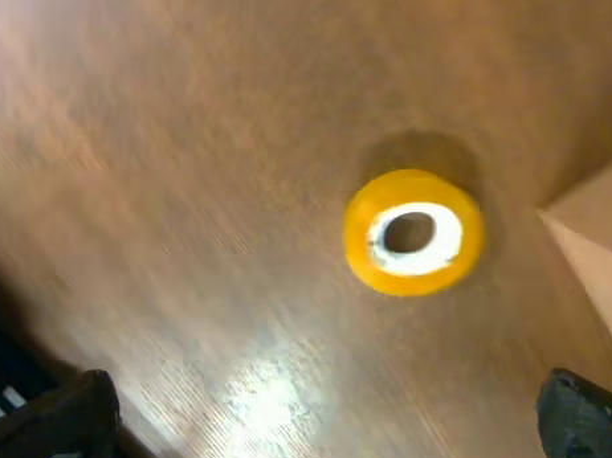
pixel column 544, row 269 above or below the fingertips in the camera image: above
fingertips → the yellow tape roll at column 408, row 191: 10 cm
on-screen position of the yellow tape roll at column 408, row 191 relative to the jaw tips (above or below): above
